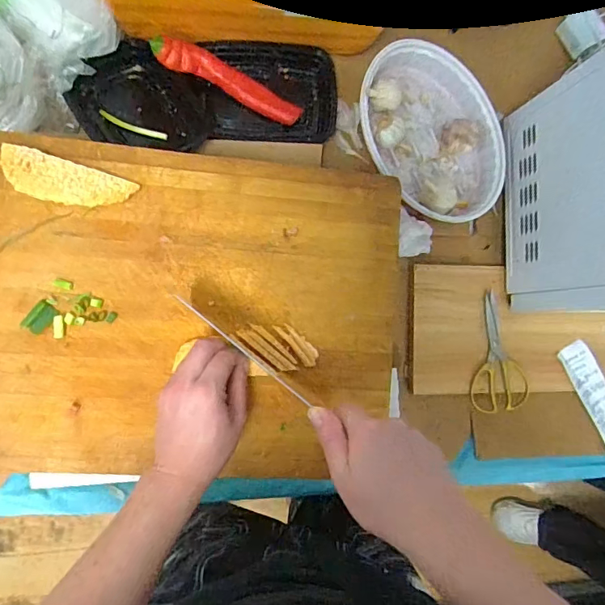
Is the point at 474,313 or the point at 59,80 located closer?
the point at 59,80

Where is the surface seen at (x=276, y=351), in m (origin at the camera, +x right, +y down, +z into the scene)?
(-0.028, 0.052, 0.495)

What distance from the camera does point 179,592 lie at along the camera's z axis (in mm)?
543

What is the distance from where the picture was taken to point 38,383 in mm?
468

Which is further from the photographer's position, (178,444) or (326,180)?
(326,180)

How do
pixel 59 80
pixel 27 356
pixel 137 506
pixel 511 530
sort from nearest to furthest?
pixel 137 506 < pixel 27 356 < pixel 59 80 < pixel 511 530

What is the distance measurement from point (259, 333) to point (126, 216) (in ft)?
0.606

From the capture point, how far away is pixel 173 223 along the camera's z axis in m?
0.495

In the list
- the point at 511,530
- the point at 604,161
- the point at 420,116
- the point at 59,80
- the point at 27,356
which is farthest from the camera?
the point at 511,530

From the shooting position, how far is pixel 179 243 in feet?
1.628

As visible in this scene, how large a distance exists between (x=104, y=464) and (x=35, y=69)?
481mm

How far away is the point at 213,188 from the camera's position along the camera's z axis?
0.501 meters

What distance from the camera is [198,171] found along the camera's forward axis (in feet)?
1.641

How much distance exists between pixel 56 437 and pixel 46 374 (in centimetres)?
6.4

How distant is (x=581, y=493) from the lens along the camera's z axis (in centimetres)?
137.5

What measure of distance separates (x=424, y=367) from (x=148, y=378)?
39.8 cm

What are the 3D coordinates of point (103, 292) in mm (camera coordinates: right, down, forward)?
(-206, -10, 482)

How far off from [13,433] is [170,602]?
25.7cm

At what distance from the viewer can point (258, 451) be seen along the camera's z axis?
49.7 centimetres

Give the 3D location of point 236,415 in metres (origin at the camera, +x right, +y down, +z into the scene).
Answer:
(-0.062, 0.106, 0.437)

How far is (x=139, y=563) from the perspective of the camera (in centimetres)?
35.2

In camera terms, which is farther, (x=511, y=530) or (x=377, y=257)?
(x=511, y=530)

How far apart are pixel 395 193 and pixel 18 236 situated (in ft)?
1.315
